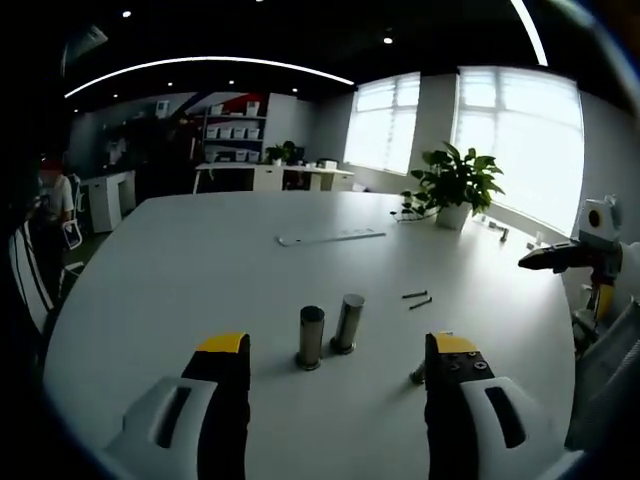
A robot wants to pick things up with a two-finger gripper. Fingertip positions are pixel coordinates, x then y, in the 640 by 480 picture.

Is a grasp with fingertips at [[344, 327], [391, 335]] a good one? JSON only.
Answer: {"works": false, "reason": "finger_hits_object"}

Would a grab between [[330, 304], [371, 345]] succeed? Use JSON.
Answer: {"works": true}

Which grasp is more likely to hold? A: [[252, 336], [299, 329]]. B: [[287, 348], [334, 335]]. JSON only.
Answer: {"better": "B", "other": "finger_hits_object"}

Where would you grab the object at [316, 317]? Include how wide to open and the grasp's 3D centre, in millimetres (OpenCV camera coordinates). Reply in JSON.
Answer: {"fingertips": [[285, 335], [334, 341]], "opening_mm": 42, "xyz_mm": [-20, 80, 167]}

